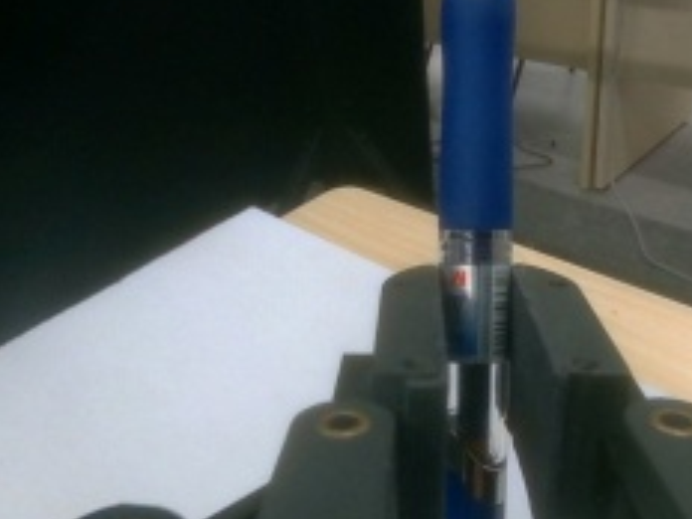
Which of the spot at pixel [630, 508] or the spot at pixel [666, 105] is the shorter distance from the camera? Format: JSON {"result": "spot at pixel [630, 508]"}
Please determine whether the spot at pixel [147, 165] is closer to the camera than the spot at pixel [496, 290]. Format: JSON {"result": false}
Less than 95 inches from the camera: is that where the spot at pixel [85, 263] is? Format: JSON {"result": true}
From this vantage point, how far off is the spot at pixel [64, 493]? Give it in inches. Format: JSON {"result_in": 13.1}
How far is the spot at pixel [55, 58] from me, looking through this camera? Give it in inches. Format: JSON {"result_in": 35.7}
